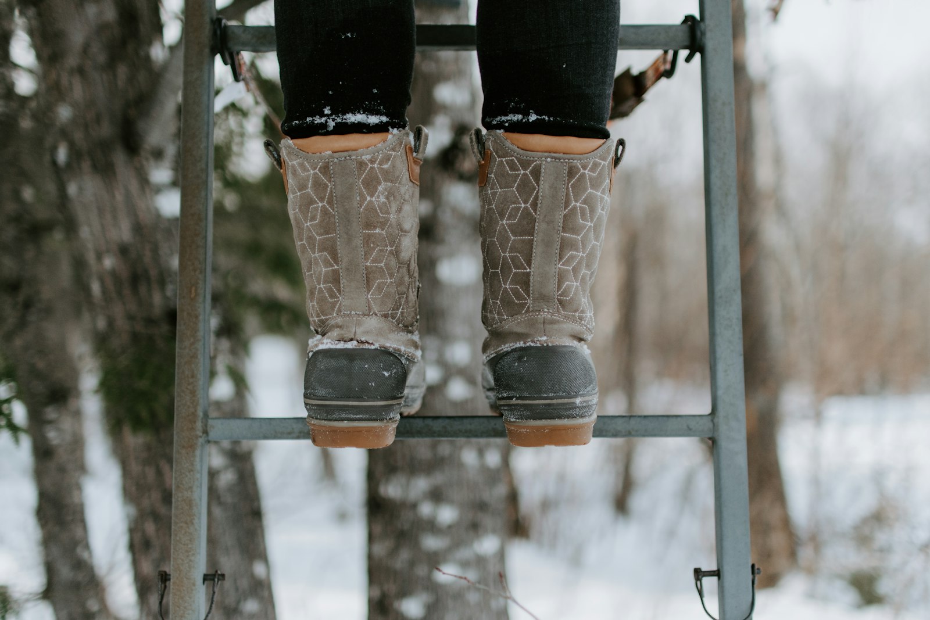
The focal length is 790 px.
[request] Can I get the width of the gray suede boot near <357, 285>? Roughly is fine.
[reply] My estimate is 92 millimetres.
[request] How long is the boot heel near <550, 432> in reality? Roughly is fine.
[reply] I'd put the boot heel near <550, 432> at 70 millimetres.
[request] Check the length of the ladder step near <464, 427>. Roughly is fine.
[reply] Estimated 448 millimetres.
